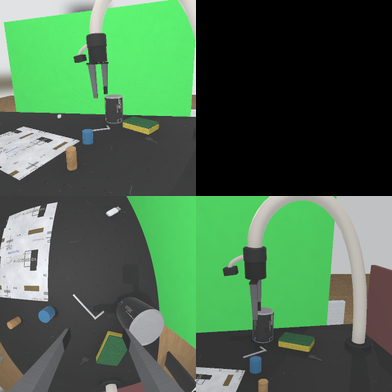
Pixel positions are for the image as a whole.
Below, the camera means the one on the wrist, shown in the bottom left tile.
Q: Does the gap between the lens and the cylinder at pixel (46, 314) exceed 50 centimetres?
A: no
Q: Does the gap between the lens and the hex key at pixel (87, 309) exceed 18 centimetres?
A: yes
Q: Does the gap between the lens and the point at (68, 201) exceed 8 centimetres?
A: yes
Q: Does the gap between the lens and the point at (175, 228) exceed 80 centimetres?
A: no
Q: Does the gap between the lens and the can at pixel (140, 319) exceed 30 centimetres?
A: no
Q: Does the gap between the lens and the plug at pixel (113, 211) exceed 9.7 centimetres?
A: yes
